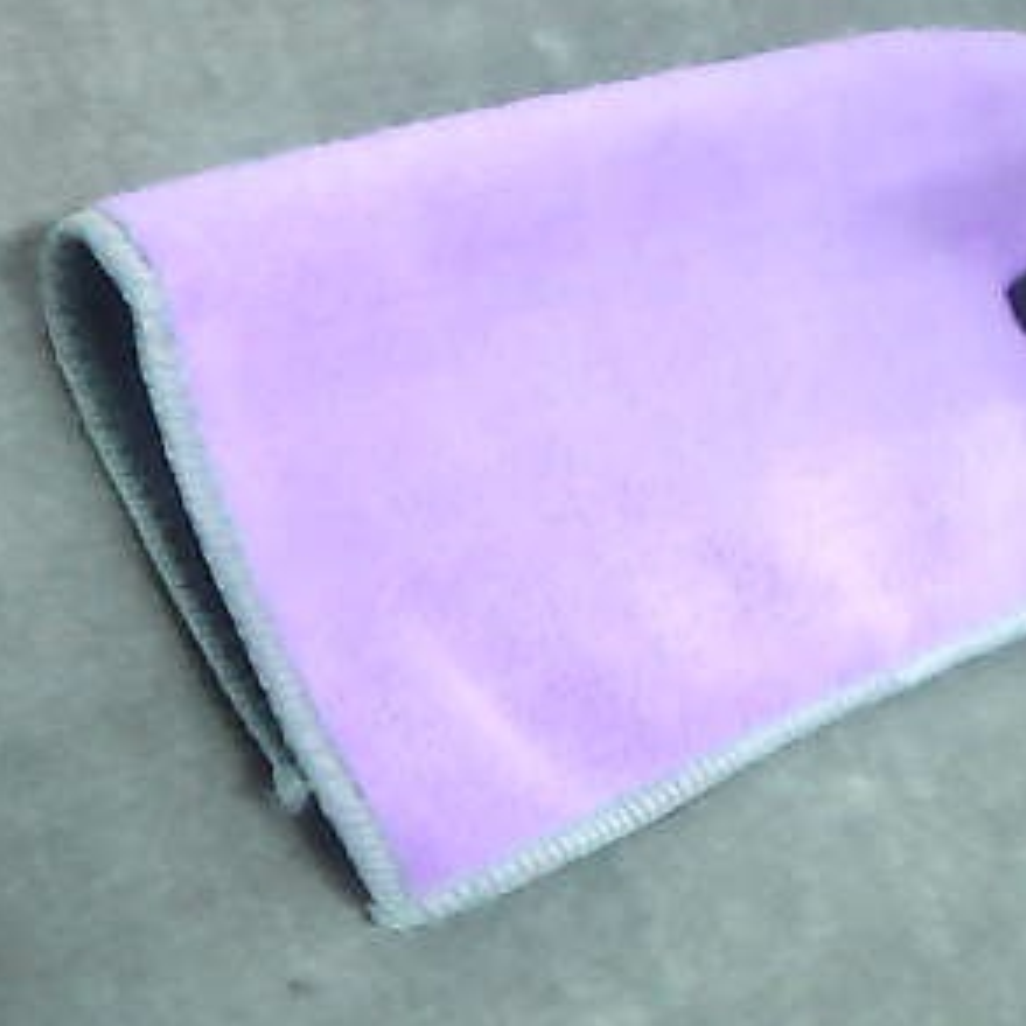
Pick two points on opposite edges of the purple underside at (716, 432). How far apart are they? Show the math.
Actual size ≈ 12.6 cm
Edges: (579, 91), (823, 695)
Size in pixels = √((823 − 579)² + (695 − 91)²) = 651 px
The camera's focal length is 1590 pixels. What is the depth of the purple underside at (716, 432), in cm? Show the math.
Distance = focal length × actual size / size in pixels = 1590 × 12.6 / 651 = 30.8 cm
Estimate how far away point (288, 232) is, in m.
0.27
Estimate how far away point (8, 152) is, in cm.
28.6
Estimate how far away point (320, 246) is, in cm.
27.4
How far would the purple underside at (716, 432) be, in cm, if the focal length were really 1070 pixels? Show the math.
Distance = focal length × actual size / size in pixels = 1070 × 12.6 / 651 = 20.7 cm
